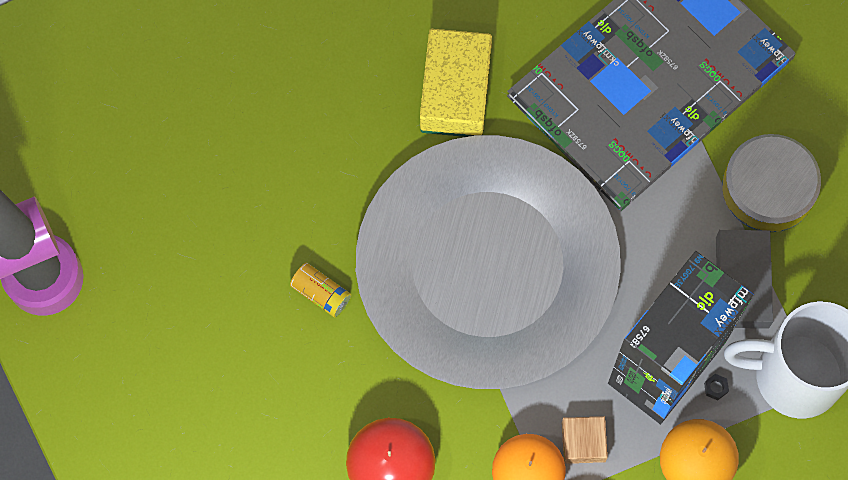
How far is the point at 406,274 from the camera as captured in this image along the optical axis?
1.700m

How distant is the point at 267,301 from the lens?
66.99 inches

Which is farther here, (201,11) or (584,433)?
(201,11)

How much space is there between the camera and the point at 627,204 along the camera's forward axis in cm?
171.7

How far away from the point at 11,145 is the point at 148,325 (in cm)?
21.9

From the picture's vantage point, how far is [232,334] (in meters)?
1.693

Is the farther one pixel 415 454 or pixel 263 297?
pixel 263 297

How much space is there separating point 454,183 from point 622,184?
15.3 centimetres

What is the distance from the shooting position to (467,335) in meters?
1.684

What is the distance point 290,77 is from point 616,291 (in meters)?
0.366

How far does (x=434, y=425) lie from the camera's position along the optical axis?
166.6 centimetres

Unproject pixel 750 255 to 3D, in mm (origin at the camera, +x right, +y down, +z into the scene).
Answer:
(291, 14, 1682)

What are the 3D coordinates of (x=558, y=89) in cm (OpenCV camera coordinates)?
(12.4, -13.9, 174.3)

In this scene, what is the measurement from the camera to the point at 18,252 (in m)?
1.544

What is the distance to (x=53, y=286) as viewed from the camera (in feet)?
5.484

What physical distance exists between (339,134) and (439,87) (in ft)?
0.346
